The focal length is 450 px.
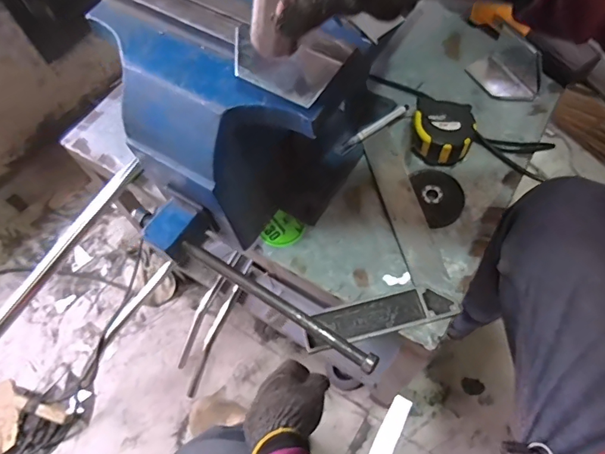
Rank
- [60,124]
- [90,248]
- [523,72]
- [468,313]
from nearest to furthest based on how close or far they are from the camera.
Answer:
1. [523,72]
2. [468,313]
3. [90,248]
4. [60,124]

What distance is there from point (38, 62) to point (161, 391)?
3.005 ft

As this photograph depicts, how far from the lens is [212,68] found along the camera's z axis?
0.396 meters

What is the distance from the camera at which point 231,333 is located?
3.513 ft

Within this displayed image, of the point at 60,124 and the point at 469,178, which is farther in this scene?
the point at 60,124

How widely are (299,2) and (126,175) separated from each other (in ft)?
1.456

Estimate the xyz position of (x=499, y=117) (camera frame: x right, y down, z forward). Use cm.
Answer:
(29.0, -16.1, 65.4)

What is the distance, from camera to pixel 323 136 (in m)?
0.610

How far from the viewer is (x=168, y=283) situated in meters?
1.136

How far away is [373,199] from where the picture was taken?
604mm

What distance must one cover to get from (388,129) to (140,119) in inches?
14.11

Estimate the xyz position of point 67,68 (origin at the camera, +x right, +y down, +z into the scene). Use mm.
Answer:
(-653, -442, 1283)

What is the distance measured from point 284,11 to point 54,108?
124.9cm

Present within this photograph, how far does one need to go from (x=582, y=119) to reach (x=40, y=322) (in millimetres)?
1493

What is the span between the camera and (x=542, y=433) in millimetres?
465

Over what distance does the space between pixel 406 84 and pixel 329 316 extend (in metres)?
0.391

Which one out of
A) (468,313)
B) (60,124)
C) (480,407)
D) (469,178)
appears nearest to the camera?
(469,178)

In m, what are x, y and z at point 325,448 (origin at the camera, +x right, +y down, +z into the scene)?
(0.049, 0.471, 0.943)

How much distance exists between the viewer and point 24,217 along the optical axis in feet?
4.085

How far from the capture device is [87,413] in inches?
39.74

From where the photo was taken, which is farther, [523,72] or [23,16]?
[23,16]

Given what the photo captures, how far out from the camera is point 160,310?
1115 mm

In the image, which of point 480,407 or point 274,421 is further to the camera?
point 480,407
